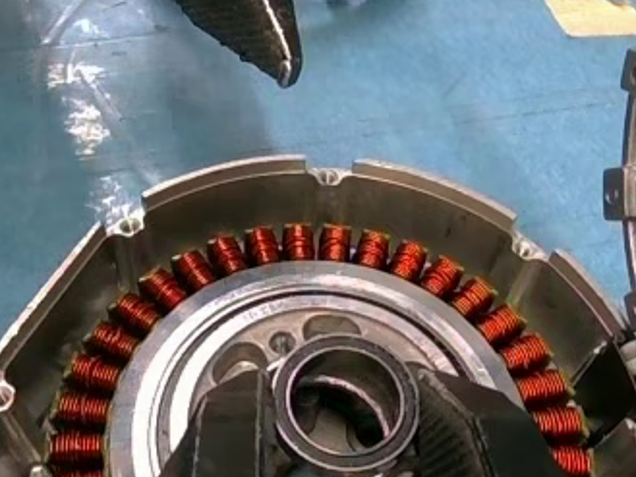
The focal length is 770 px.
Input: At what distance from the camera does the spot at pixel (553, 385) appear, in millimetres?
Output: 118 millimetres
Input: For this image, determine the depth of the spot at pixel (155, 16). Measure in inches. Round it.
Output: 9 inches
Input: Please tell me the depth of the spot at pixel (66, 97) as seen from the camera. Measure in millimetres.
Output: 197 millimetres
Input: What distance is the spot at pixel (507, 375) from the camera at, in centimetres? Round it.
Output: 12 centimetres
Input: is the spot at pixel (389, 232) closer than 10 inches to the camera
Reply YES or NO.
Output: YES
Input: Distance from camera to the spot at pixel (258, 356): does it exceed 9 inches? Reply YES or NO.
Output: NO
